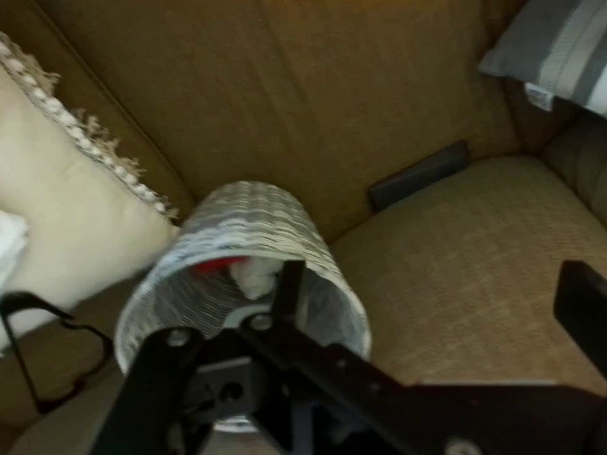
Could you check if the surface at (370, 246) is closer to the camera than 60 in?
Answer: Yes
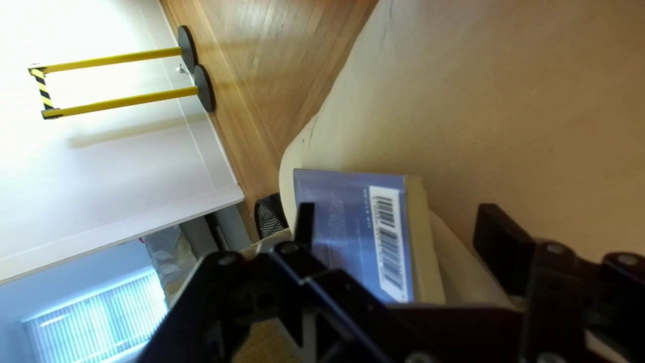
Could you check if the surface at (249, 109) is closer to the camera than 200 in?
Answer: Yes
